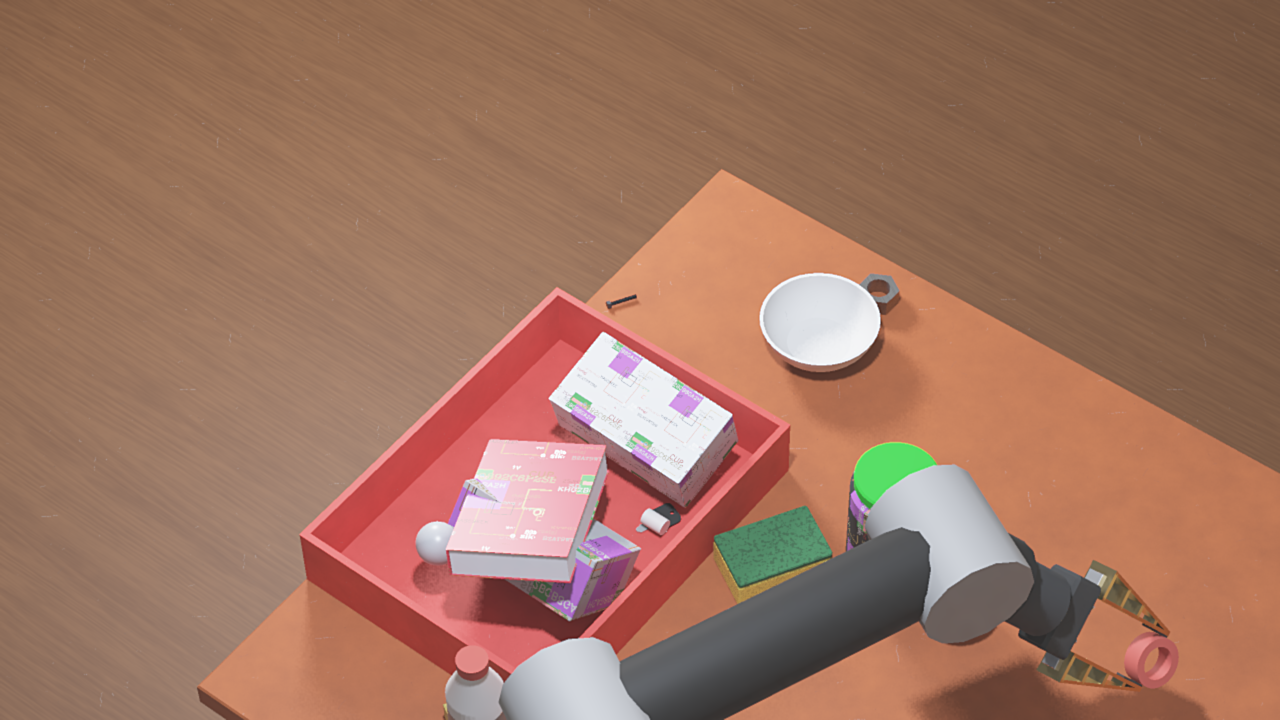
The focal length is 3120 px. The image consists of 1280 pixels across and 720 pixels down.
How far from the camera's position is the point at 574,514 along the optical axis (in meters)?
2.99

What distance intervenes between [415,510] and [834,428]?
43.9 cm

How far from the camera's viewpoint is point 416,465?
3.15m

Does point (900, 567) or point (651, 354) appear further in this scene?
point (651, 354)

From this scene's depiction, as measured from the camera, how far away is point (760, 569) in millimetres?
3053

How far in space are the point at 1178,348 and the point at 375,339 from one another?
1053 mm

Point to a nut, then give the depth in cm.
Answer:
[883, 287], 331.9 cm

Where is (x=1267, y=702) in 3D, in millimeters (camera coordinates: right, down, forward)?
(602, 328, 2990)

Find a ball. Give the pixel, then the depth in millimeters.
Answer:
(434, 543), 3010 millimeters

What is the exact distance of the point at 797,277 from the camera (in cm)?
328.5

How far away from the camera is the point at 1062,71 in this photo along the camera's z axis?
14.441ft

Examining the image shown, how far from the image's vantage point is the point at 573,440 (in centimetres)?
320.0

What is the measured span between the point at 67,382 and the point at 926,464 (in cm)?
148.1

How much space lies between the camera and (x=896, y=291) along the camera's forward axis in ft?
10.83

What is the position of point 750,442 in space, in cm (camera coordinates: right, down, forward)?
(11.2, 8.4, 317.4)

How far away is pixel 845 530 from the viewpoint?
3.13m

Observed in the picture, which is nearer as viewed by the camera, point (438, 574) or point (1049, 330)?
point (438, 574)

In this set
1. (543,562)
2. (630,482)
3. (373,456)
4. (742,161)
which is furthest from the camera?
(742,161)

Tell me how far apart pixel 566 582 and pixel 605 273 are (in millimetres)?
1256
